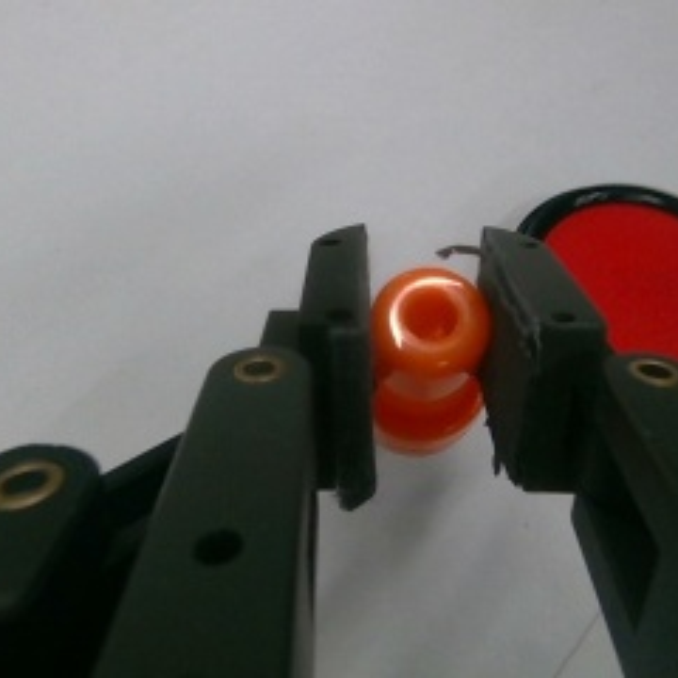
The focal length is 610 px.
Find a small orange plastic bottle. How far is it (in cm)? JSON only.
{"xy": [427, 329], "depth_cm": 10.4}
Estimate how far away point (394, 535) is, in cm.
12.2
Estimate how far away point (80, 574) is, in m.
0.056
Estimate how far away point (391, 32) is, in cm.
19.9
